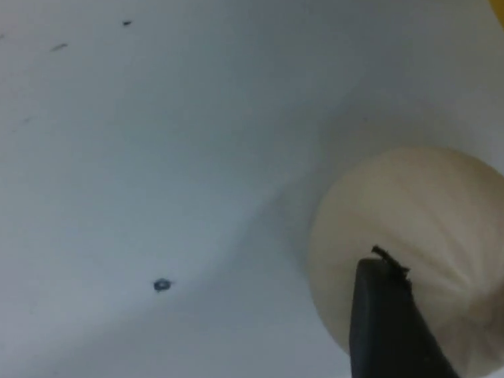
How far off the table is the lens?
~13.7 centimeters.

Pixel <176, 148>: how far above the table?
~0.0 centimeters.

